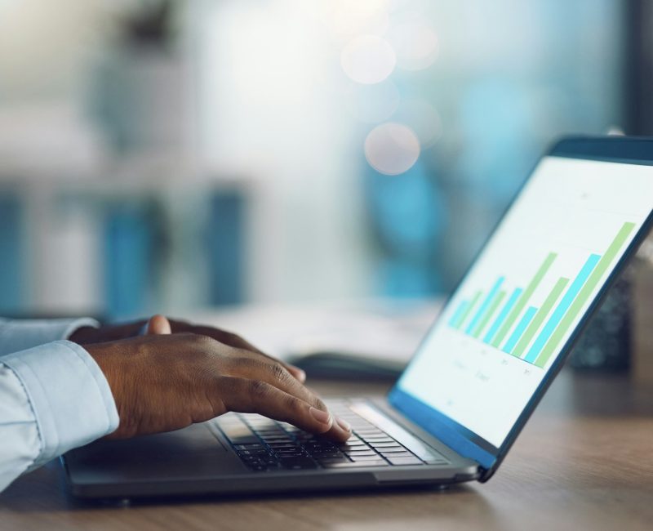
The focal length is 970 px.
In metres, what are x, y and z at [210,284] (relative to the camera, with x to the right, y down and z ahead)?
(-0.40, 0.07, 3.36)

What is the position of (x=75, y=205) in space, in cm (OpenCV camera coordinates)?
(-78, -19, 298)

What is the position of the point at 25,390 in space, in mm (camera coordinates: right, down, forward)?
(-191, 80, 614)

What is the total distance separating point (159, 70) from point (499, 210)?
1.87 m

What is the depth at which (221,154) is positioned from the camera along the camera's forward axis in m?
3.69

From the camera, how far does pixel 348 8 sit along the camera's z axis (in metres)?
3.92

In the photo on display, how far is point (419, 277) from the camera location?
13.6ft

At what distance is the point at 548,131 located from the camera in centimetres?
420

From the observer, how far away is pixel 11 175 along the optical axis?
2768 millimetres

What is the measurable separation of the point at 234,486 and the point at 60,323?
41 centimetres

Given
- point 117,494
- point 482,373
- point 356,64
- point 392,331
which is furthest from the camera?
point 356,64

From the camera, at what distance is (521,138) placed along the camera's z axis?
414 centimetres

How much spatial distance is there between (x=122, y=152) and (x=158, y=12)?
514 millimetres

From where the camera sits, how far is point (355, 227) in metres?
4.11

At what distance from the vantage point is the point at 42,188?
9.29ft

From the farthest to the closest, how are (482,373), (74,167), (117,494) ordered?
(74,167)
(482,373)
(117,494)

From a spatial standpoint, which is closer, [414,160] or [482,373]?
[482,373]

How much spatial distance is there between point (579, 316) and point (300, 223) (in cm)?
338

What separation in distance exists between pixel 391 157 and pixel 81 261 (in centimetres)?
160

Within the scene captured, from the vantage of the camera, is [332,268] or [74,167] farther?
[332,268]

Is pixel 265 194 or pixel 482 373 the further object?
pixel 265 194

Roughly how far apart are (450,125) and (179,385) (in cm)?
356

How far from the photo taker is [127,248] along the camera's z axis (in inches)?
125
